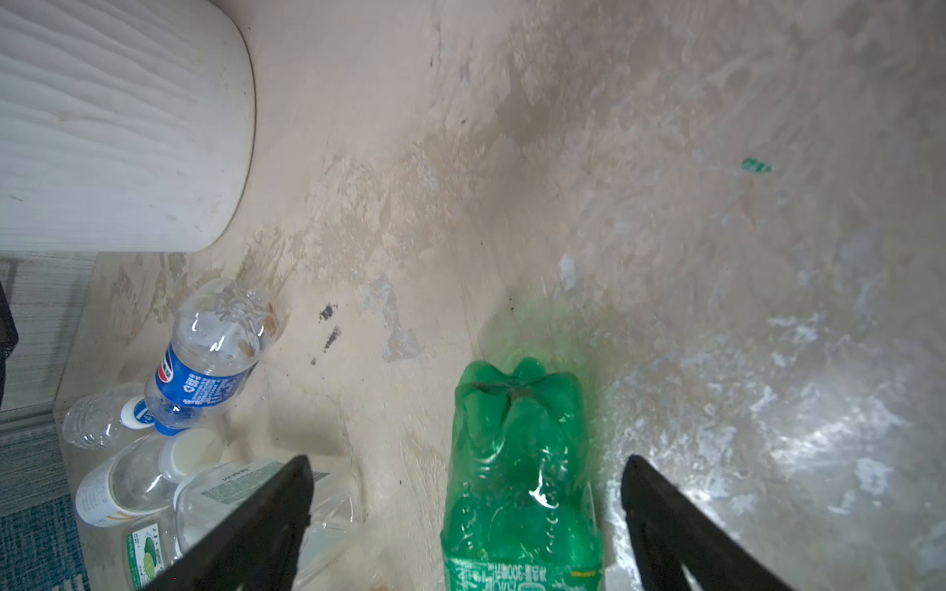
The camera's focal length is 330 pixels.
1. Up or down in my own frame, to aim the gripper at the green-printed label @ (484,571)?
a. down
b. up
a
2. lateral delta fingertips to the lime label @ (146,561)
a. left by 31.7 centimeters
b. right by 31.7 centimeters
a
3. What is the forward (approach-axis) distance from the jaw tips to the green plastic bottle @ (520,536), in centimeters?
1.8 centimeters.
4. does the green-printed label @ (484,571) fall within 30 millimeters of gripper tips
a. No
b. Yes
a
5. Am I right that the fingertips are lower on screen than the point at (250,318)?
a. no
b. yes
b
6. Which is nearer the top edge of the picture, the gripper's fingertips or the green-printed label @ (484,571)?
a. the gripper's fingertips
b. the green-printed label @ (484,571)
a
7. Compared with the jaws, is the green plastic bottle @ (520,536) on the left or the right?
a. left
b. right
b
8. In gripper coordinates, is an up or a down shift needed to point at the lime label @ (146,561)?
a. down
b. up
a
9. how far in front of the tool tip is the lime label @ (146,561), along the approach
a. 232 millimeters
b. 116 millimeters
b
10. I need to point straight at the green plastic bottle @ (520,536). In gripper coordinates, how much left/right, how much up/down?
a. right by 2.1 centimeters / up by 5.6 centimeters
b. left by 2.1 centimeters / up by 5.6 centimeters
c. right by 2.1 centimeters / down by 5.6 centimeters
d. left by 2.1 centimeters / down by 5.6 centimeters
c
